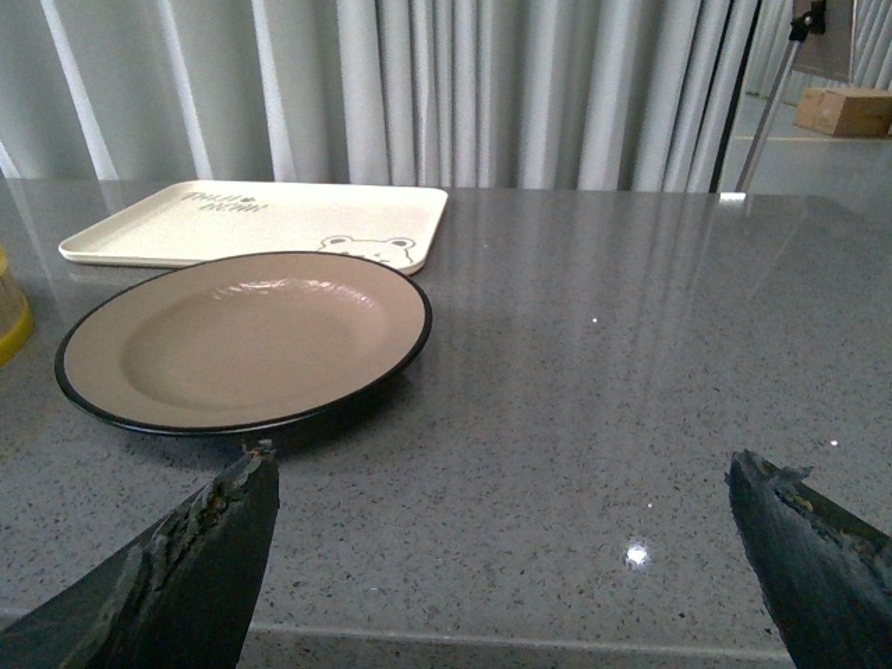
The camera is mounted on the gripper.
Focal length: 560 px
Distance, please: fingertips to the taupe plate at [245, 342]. 32.6 centimetres
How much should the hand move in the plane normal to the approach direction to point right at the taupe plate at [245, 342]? left: 15.0 centimetres; down: 12.6 centimetres
